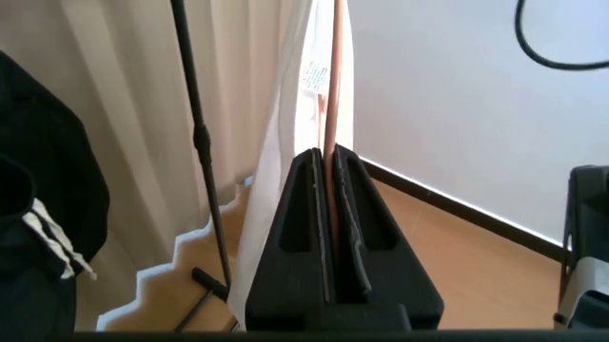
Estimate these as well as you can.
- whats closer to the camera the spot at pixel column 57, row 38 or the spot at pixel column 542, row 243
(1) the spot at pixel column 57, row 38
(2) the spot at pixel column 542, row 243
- 1
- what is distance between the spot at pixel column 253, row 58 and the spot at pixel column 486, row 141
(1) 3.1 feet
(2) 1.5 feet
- 1
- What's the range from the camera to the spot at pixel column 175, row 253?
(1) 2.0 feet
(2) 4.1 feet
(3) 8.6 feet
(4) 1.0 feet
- 2
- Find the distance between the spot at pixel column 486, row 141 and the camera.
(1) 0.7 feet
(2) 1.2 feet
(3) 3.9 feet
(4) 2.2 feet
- 3
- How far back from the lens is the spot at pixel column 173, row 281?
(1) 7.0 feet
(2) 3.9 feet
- 2
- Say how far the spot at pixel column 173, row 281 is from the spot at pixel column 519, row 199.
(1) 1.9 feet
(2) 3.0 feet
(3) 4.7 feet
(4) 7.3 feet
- 3
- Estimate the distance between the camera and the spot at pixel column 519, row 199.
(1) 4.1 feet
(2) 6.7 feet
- 1
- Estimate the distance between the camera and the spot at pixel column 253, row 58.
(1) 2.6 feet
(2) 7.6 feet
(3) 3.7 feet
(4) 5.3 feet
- 3
